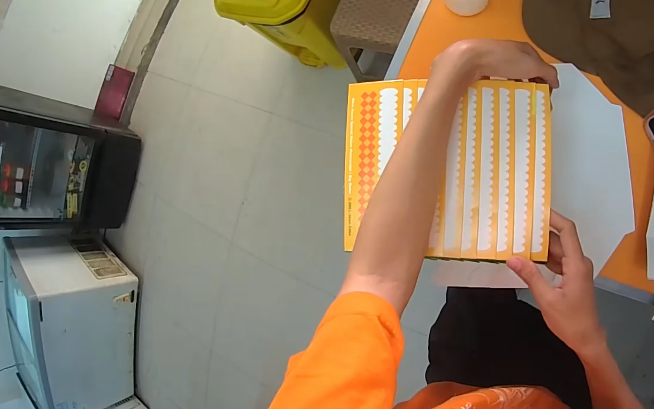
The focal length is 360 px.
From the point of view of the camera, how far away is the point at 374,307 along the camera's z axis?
0.26 metres

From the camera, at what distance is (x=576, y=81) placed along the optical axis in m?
0.36

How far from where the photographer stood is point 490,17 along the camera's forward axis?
40.3 centimetres

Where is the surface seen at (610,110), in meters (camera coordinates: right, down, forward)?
(0.341, -0.119, 0.335)

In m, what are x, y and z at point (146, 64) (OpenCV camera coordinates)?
(-1.219, -0.827, 1.990)

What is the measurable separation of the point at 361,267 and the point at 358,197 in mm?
89

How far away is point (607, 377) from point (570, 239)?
0.16m

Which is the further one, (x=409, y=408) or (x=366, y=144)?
(x=366, y=144)

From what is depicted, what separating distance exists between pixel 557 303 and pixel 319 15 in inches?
40.88

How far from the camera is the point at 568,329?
251 millimetres

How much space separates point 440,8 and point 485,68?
0.22m

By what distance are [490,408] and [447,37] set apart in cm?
44.8

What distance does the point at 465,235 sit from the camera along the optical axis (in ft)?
1.02

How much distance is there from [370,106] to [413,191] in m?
0.11

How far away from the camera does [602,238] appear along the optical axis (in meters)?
0.34

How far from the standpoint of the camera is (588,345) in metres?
0.25

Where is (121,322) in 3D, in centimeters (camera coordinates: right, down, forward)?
(-129.8, 68.7, 185.5)

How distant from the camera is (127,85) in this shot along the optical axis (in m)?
2.08

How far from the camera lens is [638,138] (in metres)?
0.33
